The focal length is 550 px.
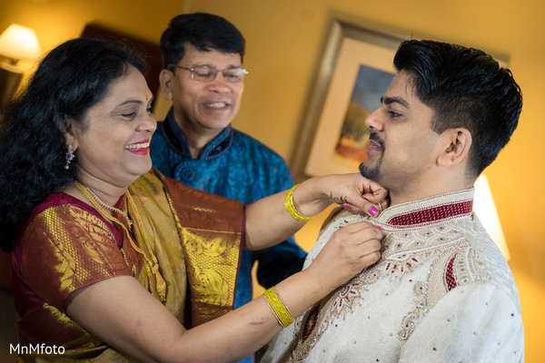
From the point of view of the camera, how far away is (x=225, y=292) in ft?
5.93

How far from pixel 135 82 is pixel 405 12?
2399mm

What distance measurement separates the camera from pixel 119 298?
4.70ft

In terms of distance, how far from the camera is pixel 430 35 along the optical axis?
3.54m

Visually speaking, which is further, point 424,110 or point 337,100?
point 337,100

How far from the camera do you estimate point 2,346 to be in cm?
313

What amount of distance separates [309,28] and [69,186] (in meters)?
2.39

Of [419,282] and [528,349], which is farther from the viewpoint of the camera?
[528,349]

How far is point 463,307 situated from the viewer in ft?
3.94

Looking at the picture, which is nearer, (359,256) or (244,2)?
(359,256)

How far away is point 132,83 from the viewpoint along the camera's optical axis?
1658mm

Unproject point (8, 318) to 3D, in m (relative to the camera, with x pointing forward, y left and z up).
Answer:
(3.57, 1.72, -0.89)

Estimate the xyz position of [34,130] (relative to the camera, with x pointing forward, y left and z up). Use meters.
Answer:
(1.59, 0.69, 0.15)

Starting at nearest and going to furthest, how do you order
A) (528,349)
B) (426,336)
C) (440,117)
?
(426,336) < (440,117) < (528,349)

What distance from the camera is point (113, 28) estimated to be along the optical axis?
4.34 meters

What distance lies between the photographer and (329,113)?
3.65m

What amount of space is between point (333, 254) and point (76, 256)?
2.23 ft

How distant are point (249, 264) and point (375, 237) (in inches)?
39.5

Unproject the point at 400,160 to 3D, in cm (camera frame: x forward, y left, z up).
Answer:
(150, -35, 6)

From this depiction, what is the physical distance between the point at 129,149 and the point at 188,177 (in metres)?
0.72

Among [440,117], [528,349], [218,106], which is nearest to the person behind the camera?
[440,117]

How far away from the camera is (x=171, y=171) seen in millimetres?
2416

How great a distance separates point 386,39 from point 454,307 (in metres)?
2.65
